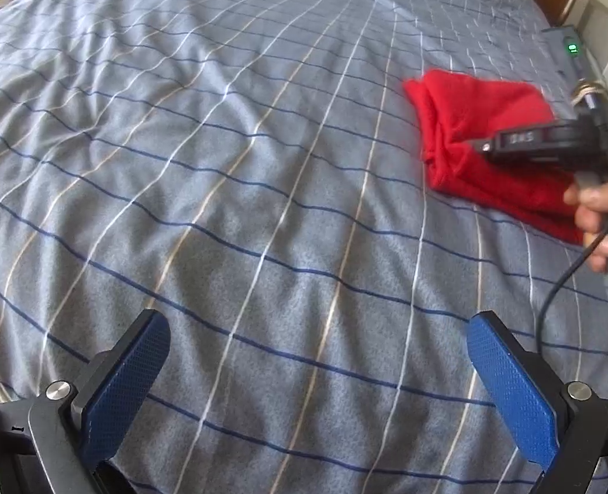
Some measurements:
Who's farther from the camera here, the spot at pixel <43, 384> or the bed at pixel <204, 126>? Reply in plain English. Out of the spot at pixel <43, 384> and the bed at pixel <204, 126>, the one further from the camera is the bed at pixel <204, 126>.
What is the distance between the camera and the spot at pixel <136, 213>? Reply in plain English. Relative to the camera, the spot at pixel <136, 213> sits at a depth of 21.3 centimeters.
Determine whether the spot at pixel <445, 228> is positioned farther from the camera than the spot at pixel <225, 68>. no
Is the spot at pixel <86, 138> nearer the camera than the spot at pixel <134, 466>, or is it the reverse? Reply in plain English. Of the spot at pixel <134, 466> and the spot at pixel <86, 138>, the one nearer the lens is the spot at pixel <134, 466>.
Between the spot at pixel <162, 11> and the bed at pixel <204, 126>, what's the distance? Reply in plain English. The distance from the spot at pixel <162, 11> to the bed at pixel <204, 126> is 27.8 centimeters.
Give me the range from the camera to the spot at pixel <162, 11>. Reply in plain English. The distance from the camera to the spot at pixel <162, 11> is 39.4 centimeters.
